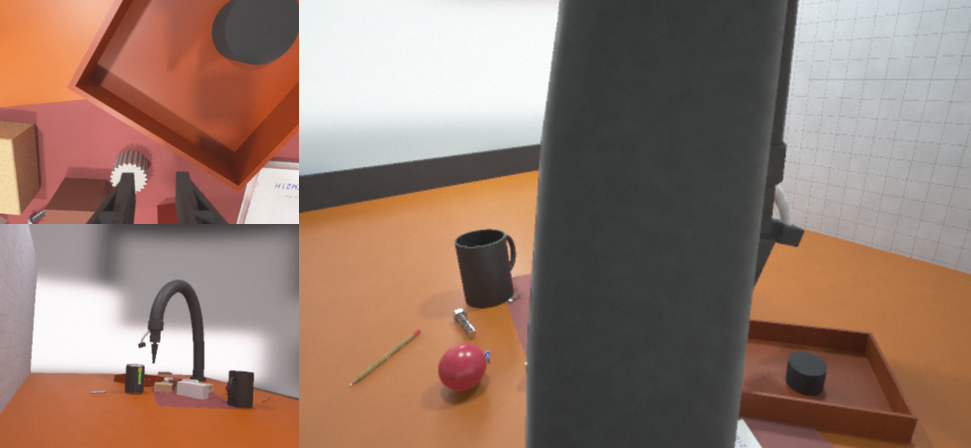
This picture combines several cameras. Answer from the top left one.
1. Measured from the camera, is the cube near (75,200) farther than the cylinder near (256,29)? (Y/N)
Y
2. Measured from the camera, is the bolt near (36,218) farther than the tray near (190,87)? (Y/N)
Y
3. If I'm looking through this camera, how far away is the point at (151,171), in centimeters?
about 19.9 centimeters
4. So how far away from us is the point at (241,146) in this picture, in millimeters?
about 185 millimeters
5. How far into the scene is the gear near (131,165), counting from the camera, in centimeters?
about 17.1 centimeters
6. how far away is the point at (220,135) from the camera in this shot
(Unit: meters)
about 0.183 meters
